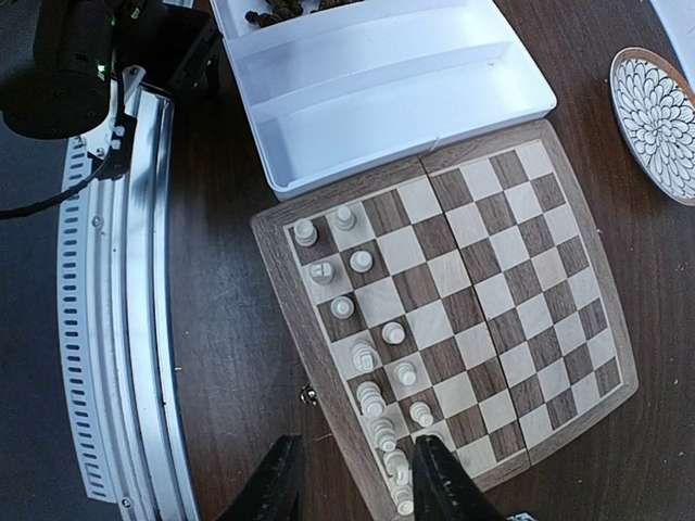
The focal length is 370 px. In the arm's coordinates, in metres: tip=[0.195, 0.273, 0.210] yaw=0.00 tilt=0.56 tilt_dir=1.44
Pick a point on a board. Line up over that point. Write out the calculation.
Board: at (491, 271)
Going straight down, the gripper lands at: (339, 365)
Error right in the picture ~ 0.121 m
Error up in the picture ~ 0.067 m
Picture right, in the arm's axes = (cos(yaw), sin(yaw)) = (cos(0.00), sin(0.00)) = (1.000, 0.000)
Picture up, in the arm's axes = (-sin(yaw), cos(yaw)) = (0.000, 1.000)
Move = error right * picture right + error up * picture up = 0.121 * (1.000, 0.000) + 0.067 * (0.000, 1.000) = (0.121, 0.067) m
New position = tip + move = (0.195, 0.273) + (0.121, 0.067) = (0.316, 0.340) m
Length of the move = sqrt(0.121**2 + 0.067**2) = 0.138 m
Lined up before moving (within 0.02 m)? 0.138 >= 0.02, so no
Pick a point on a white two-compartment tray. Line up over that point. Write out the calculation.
White two-compartment tray: at (355, 87)
Going straight down, the gripper lands at: (339, 365)
Error right in the picture ~ 0.017 m
Error up in the picture ~ 0.235 m
Picture right, in the arm's axes = (cos(yaw), sin(yaw)) = (cos(0.00), sin(0.00)) = (1.000, 0.000)
Picture up, in the arm's axes = (-sin(yaw), cos(yaw)) = (0.000, 1.000)
Move = error right * picture right + error up * picture up = 0.017 * (1.000, 0.000) + 0.235 * (0.000, 1.000) = (0.017, 0.235) m
New position = tip + move = (0.195, 0.273) + (0.017, 0.235) = (0.212, 0.508) m
Length of the move = sqrt(0.017**2 + 0.235**2) = 0.236 m
Lined up before moving (within 0.02 m)? 0.236 >= 0.02, so no
